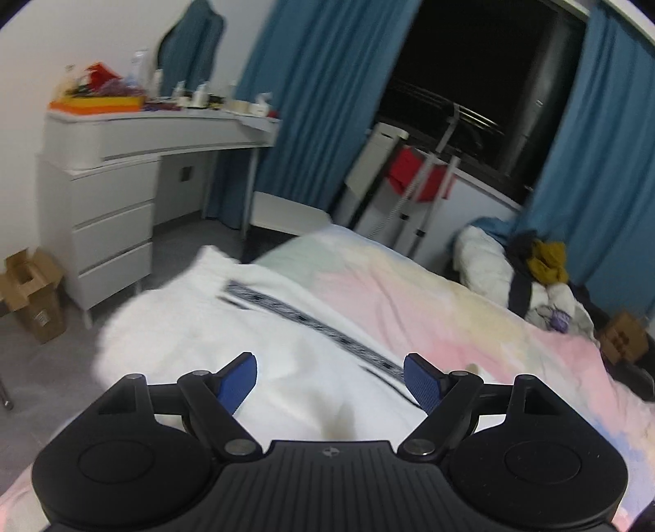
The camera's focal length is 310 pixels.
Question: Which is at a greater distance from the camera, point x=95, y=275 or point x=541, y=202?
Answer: point x=541, y=202

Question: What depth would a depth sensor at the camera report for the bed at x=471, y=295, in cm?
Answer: about 72.9 centimetres

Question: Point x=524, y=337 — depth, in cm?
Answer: about 63.7 centimetres

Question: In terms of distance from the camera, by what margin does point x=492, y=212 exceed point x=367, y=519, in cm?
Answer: about 153.6 centimetres

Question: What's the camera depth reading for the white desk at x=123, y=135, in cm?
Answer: about 76.2 centimetres

